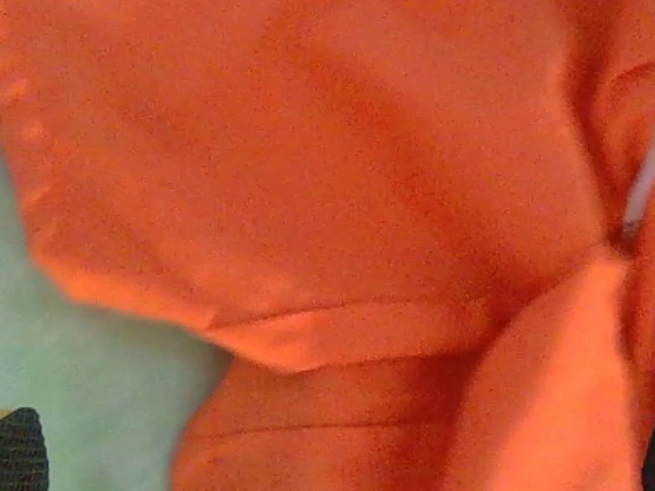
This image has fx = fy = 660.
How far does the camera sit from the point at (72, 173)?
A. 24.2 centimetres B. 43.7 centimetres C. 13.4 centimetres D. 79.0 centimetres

A

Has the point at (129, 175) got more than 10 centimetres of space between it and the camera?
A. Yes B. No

A

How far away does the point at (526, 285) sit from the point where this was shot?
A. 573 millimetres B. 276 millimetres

B

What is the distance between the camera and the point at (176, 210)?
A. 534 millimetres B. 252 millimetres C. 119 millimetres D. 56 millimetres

B

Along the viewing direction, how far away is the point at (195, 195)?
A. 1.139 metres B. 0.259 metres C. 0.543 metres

B

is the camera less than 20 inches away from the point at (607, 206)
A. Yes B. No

A

